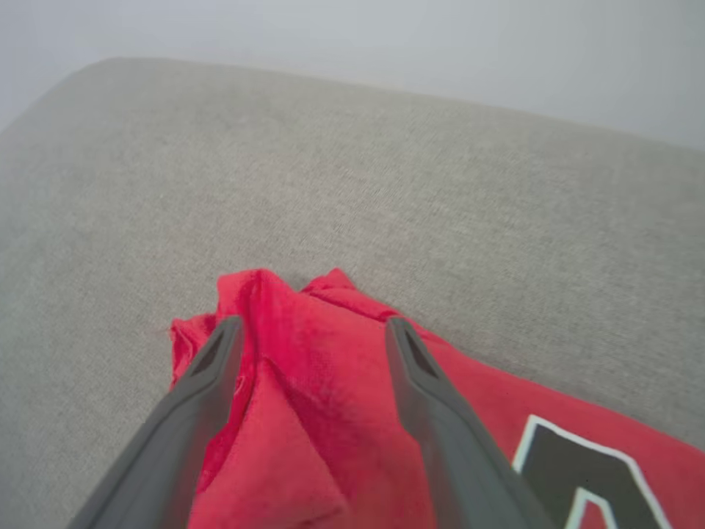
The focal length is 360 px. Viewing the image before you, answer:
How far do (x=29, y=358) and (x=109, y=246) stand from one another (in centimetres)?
9.6

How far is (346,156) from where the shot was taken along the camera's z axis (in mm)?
281

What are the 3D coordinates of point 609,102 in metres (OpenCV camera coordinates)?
(0.262, -0.166, 0.397)

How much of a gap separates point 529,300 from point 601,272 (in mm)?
43

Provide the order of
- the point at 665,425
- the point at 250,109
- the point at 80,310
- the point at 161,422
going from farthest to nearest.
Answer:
the point at 250,109
the point at 80,310
the point at 665,425
the point at 161,422

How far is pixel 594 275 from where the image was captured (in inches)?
8.18

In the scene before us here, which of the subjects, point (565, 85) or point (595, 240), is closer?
point (595, 240)

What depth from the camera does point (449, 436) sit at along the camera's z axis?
0.238 ft

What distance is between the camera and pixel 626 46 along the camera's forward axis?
13.93 inches

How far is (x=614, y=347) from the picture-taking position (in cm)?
18.6

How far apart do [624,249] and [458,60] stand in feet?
1.01

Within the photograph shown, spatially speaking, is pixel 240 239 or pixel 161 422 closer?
pixel 161 422

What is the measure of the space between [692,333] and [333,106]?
0.941ft

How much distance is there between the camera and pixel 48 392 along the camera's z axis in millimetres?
213

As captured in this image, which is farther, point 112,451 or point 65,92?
point 65,92

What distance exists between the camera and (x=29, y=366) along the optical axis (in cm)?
22.4

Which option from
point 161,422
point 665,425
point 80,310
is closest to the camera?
point 161,422

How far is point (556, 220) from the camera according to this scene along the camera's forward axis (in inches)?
9.07

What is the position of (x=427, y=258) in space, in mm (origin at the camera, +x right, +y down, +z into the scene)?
(43, -3, 222)

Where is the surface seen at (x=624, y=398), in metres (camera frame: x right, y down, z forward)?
(0.121, 0.060, 0.174)

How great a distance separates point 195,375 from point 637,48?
459 mm

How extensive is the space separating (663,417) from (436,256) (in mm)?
123

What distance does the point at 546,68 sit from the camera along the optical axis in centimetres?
39.9
